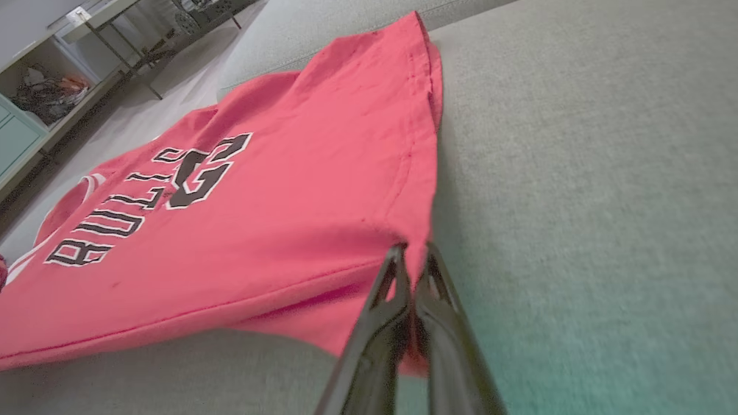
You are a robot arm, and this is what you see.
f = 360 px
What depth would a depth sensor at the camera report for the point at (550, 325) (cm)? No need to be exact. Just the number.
13
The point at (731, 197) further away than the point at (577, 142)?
No
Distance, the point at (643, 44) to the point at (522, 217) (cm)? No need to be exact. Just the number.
14
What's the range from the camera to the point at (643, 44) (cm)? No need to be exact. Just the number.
19
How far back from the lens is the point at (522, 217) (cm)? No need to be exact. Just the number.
16
